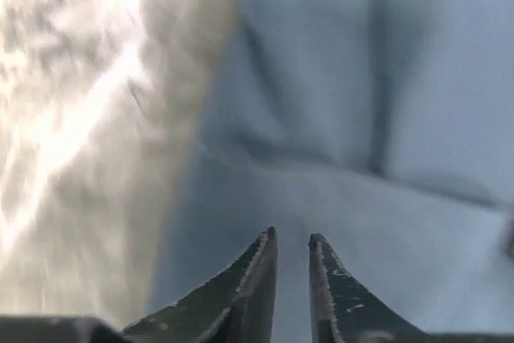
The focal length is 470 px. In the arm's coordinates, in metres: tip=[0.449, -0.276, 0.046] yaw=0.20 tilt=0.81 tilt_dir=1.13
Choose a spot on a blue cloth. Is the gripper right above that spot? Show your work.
Blue cloth: pixel (429, 61)
Going straight down, the gripper lands at: (258, 221)
Error right in the picture ≈ 0.073 m
Error up in the picture ≈ 0.058 m
Picture right, in the arm's axes = (cos(yaw), sin(yaw)) = (cos(0.20), sin(0.20)) = (0.980, 0.199)
Picture up, in the arm's axes = (-sin(yaw), cos(yaw)) = (-0.199, 0.980)
Move = error right × picture right + error up × picture up = 0.073 × (0.980, 0.199) + 0.058 × (-0.199, 0.980) = (0.060, 0.071) m
New position = tip + move = (0.449, -0.276) + (0.060, 0.071) = (0.509, -0.205) m
Distance to move = √(0.060² + 0.071²) = 0.093 m
Lined up (within 0.02 m)? 0.093 ≥ 0.02, so no
